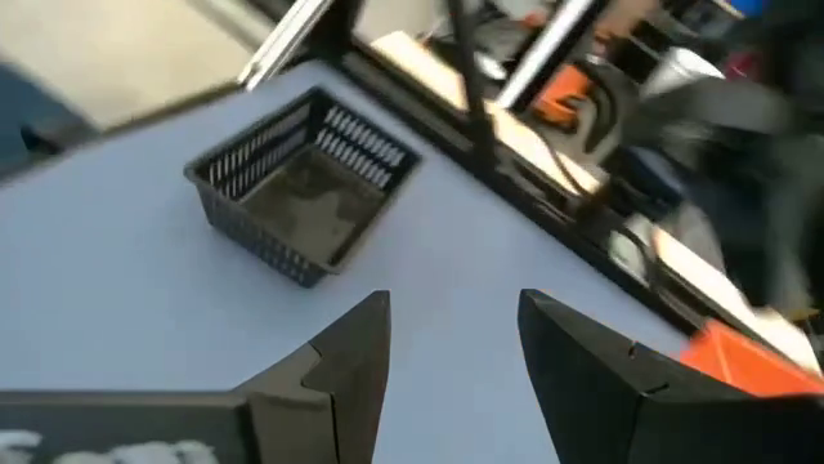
From the lens, the lone black basket at (x=303, y=187) is about 345 mm away.
Edge to edge, the lone black basket at (x=303, y=187) spans 119 mm.
